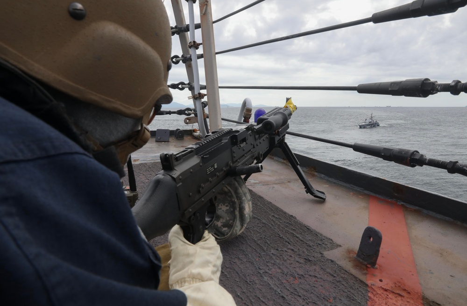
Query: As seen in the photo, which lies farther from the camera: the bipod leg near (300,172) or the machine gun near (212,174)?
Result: bipod leg
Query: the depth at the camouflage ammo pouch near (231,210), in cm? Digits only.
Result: 117.4
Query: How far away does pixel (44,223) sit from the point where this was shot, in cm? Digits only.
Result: 37.0
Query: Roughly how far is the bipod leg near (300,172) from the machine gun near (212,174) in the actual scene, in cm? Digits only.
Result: 68.7
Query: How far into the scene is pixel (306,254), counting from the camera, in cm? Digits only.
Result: 111.1
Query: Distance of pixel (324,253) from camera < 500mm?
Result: no
